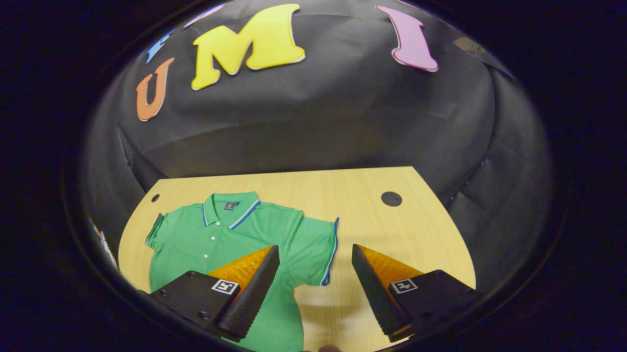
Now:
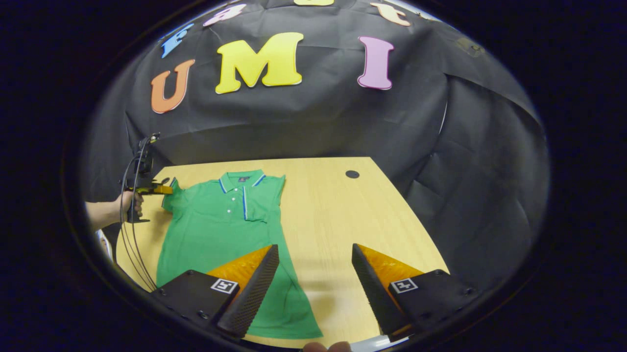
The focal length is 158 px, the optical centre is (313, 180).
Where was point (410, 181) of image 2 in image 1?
[454, 194]
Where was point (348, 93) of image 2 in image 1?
[380, 72]
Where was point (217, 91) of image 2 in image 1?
[194, 86]
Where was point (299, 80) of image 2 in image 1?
[300, 56]
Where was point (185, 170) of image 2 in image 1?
[176, 186]
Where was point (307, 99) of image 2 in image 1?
[317, 82]
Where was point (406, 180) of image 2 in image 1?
[451, 192]
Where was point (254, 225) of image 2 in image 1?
hidden
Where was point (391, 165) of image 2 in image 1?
[439, 177]
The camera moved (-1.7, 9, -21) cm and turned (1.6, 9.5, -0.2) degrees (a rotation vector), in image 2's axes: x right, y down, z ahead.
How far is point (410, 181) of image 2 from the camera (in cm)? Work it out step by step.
Same point in image 1: (454, 194)
Lens distortion: too large to triangulate
Depth by eye ≈ 82.0 cm
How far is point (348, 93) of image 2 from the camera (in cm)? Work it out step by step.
Same point in image 1: (380, 72)
Lens distortion: too large to triangulate
Depth by eye ≈ 51.2 cm
